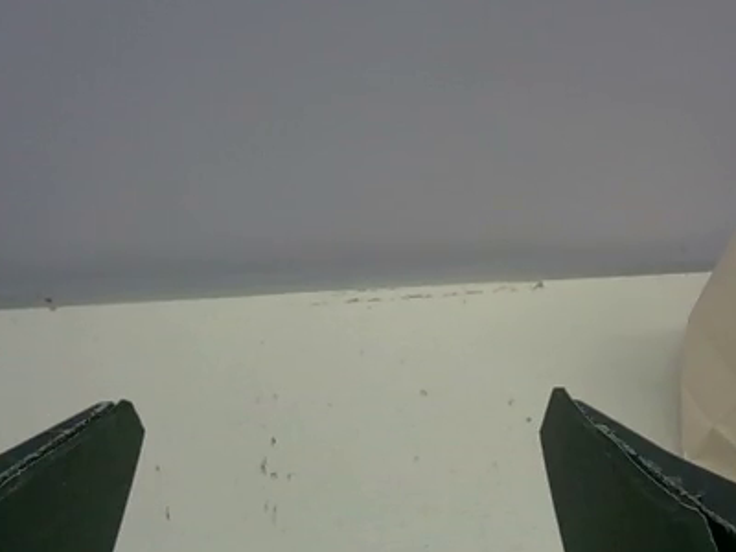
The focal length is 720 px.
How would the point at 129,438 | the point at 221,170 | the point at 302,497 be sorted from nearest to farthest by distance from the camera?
the point at 129,438, the point at 302,497, the point at 221,170

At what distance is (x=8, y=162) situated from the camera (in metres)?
0.70

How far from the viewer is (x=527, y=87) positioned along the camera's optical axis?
756mm

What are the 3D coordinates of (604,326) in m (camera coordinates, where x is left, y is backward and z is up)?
(-0.275, -0.828, -0.059)

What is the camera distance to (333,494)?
0.63 m

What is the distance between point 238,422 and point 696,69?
1.986 feet

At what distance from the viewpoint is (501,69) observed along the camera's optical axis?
73.6 cm

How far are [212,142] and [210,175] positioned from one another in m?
0.04

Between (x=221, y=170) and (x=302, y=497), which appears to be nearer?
(x=302, y=497)

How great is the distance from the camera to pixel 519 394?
0.73 meters

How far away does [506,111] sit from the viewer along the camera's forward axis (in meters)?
0.77

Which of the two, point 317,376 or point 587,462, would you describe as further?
point 317,376

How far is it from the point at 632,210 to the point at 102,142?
61.9cm

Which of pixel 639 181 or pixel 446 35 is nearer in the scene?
pixel 446 35

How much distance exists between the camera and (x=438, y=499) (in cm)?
63.1

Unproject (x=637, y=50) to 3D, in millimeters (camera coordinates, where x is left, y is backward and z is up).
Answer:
(-277, -750, 230)

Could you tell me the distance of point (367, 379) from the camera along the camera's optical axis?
0.73 meters

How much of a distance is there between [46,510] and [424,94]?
2.233ft

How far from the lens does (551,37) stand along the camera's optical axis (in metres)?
0.72

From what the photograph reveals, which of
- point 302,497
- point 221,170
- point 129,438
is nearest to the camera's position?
point 129,438

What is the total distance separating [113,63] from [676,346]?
2.164ft

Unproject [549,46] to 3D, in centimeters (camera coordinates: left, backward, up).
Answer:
(-18.1, -73.0, 22.7)

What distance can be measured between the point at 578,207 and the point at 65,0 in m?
0.59
